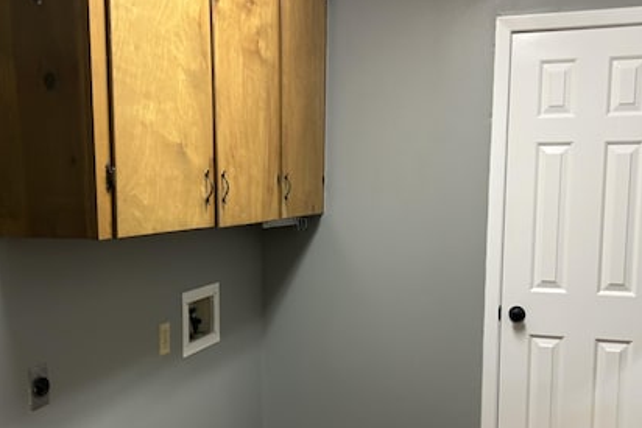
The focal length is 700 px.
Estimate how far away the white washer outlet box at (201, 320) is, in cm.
270.5
